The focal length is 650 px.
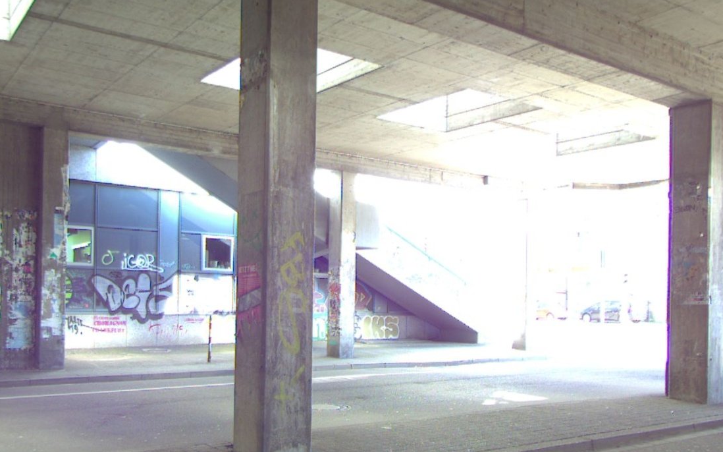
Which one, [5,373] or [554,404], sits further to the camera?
[5,373]

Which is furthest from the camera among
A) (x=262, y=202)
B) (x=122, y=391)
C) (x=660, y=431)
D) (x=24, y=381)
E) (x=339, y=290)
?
(x=339, y=290)

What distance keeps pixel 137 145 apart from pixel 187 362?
5416 millimetres

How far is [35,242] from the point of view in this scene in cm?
1145

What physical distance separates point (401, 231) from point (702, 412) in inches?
572

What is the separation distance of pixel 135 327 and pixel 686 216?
12.4m

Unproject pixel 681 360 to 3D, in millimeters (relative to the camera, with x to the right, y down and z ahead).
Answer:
(4435, 1847, 9740)

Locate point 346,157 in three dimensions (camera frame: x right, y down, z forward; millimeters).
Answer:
(-414, -1617, 16430)

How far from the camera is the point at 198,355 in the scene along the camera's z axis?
14.1m

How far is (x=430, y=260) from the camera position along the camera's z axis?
812 inches

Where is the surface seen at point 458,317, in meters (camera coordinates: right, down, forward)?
(3.04, 2.82, 21.24)

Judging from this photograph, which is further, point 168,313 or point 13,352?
point 168,313

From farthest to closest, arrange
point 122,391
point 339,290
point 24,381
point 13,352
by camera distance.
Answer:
1. point 339,290
2. point 13,352
3. point 24,381
4. point 122,391

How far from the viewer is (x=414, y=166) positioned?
17.9 metres

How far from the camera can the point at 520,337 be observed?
66.7ft

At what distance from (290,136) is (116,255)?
39.6ft

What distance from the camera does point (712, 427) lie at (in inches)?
313

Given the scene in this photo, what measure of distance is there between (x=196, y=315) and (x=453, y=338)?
8534 millimetres

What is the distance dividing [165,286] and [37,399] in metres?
8.77

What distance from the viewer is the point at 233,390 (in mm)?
5287

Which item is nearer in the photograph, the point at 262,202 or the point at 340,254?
the point at 262,202

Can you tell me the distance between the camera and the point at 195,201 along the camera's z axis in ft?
57.7

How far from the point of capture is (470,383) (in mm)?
11381
